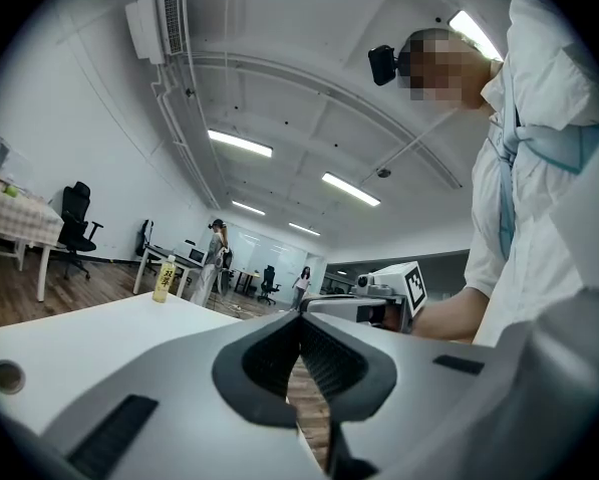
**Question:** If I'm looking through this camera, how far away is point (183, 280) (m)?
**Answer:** 1.553 metres

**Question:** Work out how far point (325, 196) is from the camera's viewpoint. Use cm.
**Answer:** 418.2 centimetres

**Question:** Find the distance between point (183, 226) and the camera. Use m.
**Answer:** 3.803 metres

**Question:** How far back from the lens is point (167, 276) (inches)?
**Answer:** 19.4 inches

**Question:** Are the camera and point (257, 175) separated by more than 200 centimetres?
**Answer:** Yes

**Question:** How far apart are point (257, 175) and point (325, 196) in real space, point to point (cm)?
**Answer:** 208.9 centimetres

